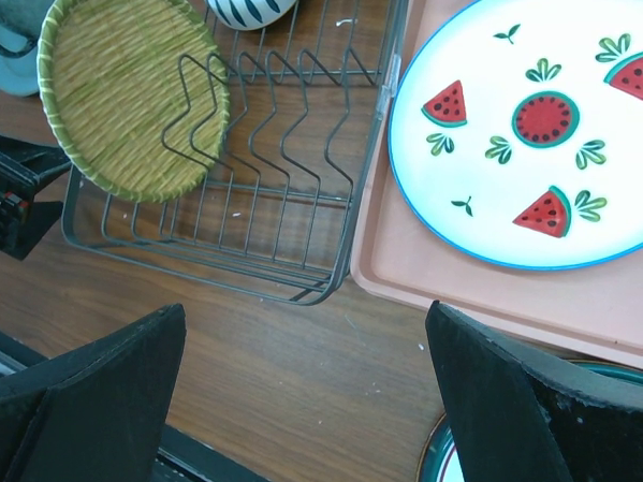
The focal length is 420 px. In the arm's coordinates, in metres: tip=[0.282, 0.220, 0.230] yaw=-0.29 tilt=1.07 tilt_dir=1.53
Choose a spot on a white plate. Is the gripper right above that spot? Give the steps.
White plate: at (525, 125)
Going straight down, the gripper lands at: (415, 315)
Offset right in the picture ≈ 0.088 m
Offset up in the picture ≈ 0.133 m
Picture right, in the arm's axes = (cos(yaw), sin(yaw)) = (cos(-0.29), sin(-0.29)) = (0.958, -0.286)
Picture up, in the arm's axes = (-sin(yaw), cos(yaw)) = (0.286, 0.958)
Move = offset right × picture right + offset up × picture up = 0.088 × (0.958, -0.286) + 0.133 × (0.286, 0.958) = (0.122, 0.102) m
New position = tip + move = (0.282, 0.220) + (0.122, 0.102) = (0.404, 0.322) m
Length of the move = √(0.122² + 0.102²) = 0.159 m
Lined up (within 0.02 m)? 0.159 ≥ 0.02, so no
